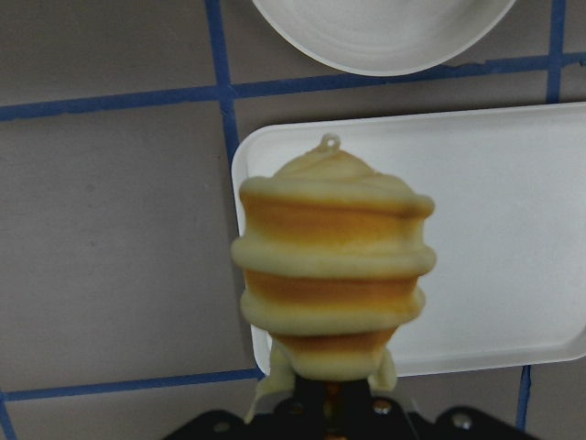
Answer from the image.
Input: What margin of depth does pixel (298, 131) have over pixel (378, 423) in cm?
Output: around 20.7 cm
Input: depth of pixel (196, 263)
Use cm.
Output: around 34.7 cm
Input: What depth does the camera see pixel (9, 89) at in cm?
Output: around 30.0 cm
Input: Is pixel (497, 423) more in the foreground than pixel (491, 240)? True or false?
Output: true
Input: Straight-line distance, pixel (298, 131) to pixel (89, 47) in cm?
Output: around 15.6 cm
Input: Pixel (89, 47) — depth in cm?
Output: around 29.3 cm
Input: From pixel (378, 423), how far is pixel (491, 240) in cm?
Output: around 28.0 cm
